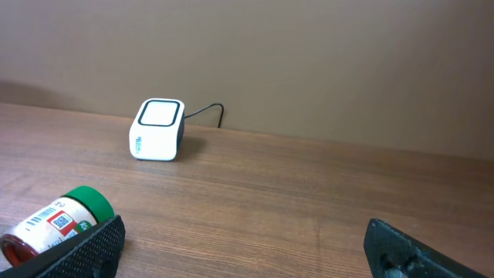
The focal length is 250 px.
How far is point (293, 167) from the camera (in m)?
0.497
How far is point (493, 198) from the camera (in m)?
0.457
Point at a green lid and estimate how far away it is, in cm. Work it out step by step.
Pixel: (85, 194)
Edge pixels: (86, 208), (98, 192)
Apparent span = sqrt((98 - 86)^2 + (208 - 192)^2) = 20 px
True span: about 2.2 cm
Distance from the camera = focal length * true span / apparent span = 250 * 2.2 / 20 = 27.5 cm
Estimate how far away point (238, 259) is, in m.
0.300
